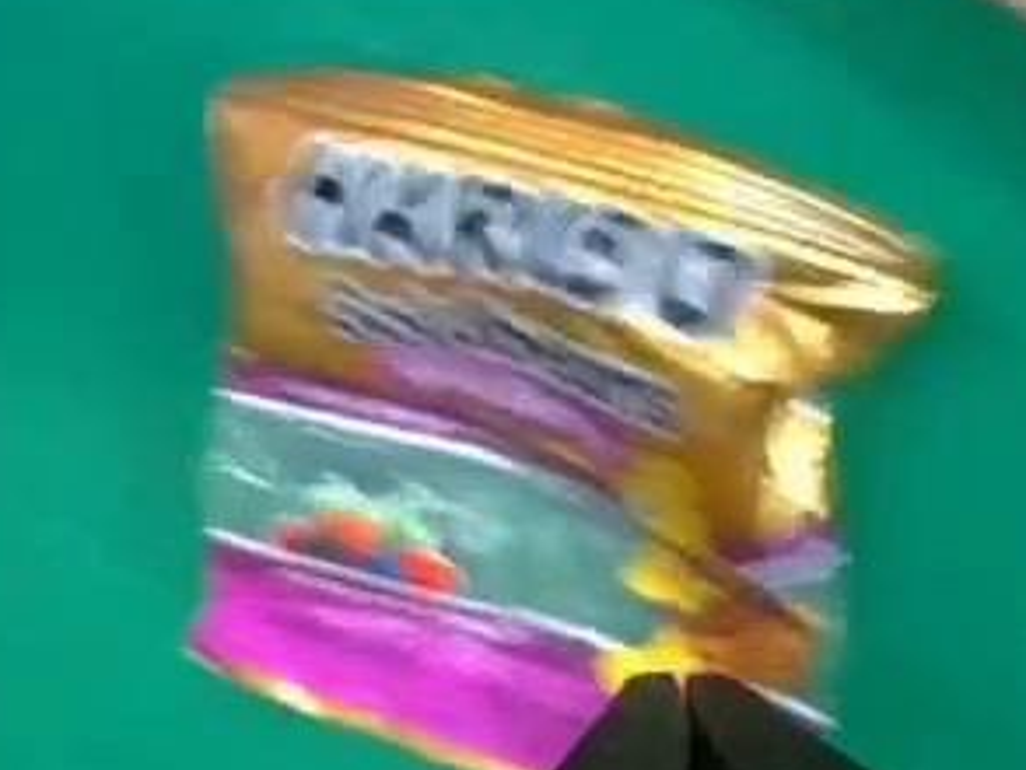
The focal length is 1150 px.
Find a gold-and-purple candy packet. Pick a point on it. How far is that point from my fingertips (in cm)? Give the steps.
Where the fingertips would meet: pixel (696, 723), depth ≈ 10.9 cm
Gold-and-purple candy packet: pixel (537, 421), depth ≈ 11.4 cm
Ahead = object depth − fingertip depth = 11.4 − 10.9 = 0.5 cm
Right of the fingertips ≈ -1.5 cm
Down from the fingertips ≈ -2.9 cm
Total distance = √(ahead² + right² + down²) = √(0.5² + (-1.5)² + (-2.9)²) = 3.3 cm
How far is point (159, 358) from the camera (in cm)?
13.6
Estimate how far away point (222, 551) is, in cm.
13.1
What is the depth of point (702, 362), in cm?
10.5
